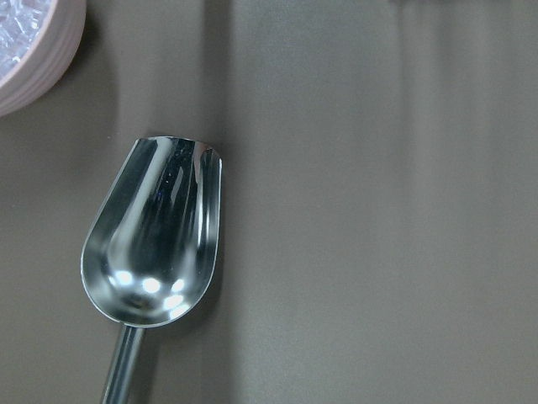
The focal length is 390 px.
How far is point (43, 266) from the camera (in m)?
0.31
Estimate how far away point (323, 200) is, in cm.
30.0
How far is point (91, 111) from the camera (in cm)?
30.9
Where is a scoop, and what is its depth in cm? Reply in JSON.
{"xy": [150, 248], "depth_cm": 27.2}
